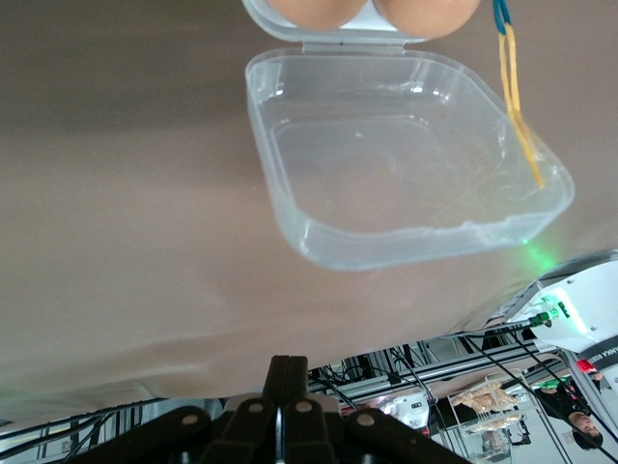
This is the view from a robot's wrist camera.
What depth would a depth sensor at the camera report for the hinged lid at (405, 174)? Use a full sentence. The picture puts the hinged lid at (405, 174) at a depth of 11.5 inches.
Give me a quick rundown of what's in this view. An open clear plastic container sits on a light tabletop, with two brown egg-shaped objects by its lid and a blue and yellow loop hanging over one side. The dark gripper is at the bottom edge. In the background there's a white robot arm with a green light, some cables and metal framing, and a person.
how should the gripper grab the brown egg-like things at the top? Gently, with low grip force
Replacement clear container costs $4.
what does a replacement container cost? $4
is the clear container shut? No, it's open
